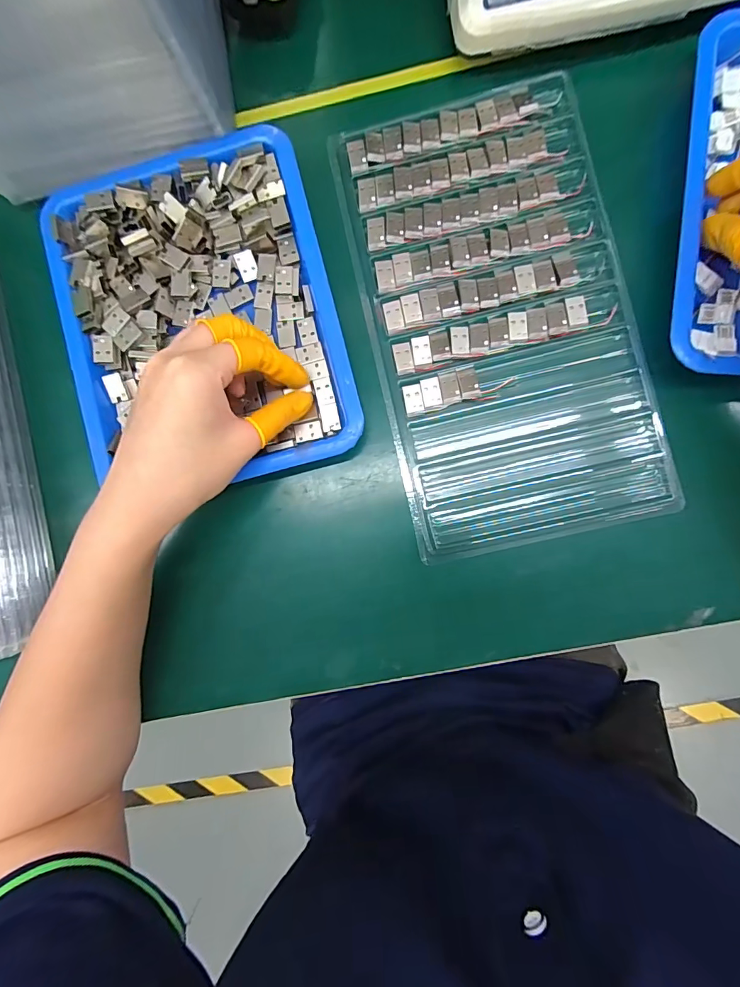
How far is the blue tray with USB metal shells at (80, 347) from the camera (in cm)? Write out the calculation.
Edges: (155, 158), (239, 482)
Real size ~ 22.1 cm
Apparent size = sqrt((239 - 155)**2 + (482 - 158)**2) = 335 px
Focal length ~ 430 px
Depth = focal length * real size / apparent size = 430 * 22.1 / 335 = 28.4 cm
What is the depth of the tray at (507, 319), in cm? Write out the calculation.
Edges: (447, 104), (553, 538)
Real size ~ 28.8 cm
Apparent size = sqrt((553 - 447)**2 + (538 - 104)**2) = 447 px
Depth = focal length * real size / apparent size = 430 * 28.8 / 447 = 27.7 cm
